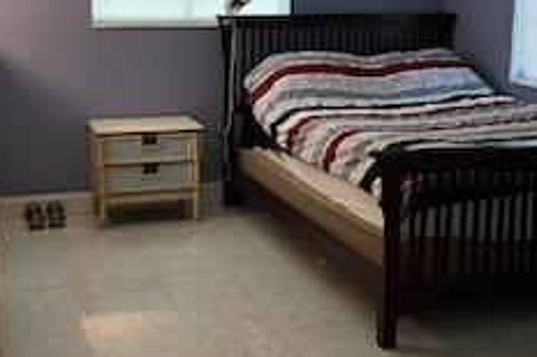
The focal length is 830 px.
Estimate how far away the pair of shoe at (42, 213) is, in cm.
468.0
